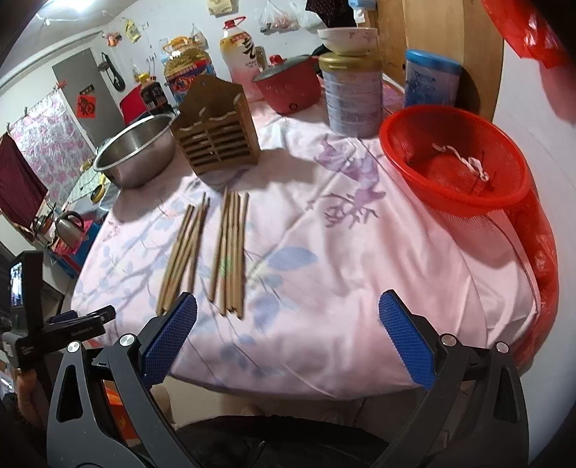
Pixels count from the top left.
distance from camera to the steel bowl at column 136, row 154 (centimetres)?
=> 39.7 centimetres
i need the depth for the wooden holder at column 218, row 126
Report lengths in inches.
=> 13.8 inches
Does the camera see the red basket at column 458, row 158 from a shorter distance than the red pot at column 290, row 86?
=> Yes
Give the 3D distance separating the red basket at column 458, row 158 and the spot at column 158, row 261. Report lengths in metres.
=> 0.566 metres
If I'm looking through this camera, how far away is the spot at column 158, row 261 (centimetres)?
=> 32.3 centimetres
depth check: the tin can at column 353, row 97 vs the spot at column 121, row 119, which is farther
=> The spot at column 121, row 119
